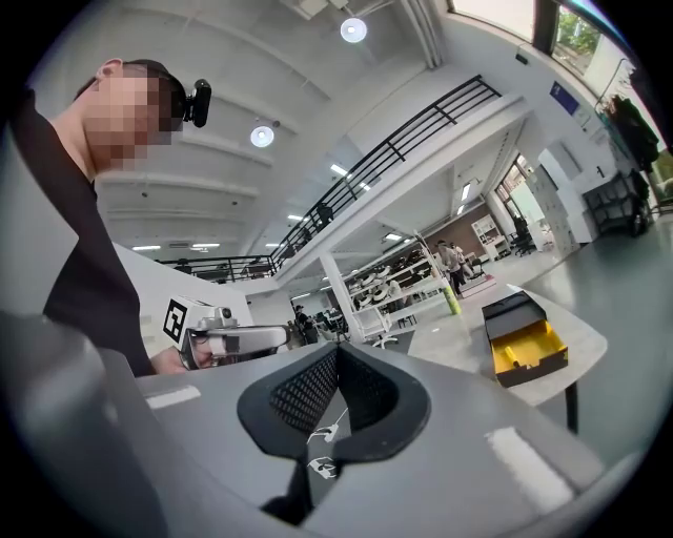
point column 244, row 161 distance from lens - 4.20 m.
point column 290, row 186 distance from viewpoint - 4.73 m.
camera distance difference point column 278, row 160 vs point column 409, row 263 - 1.81 m.
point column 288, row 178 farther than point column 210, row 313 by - 4.49 m.
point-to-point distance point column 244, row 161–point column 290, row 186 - 1.83 m.
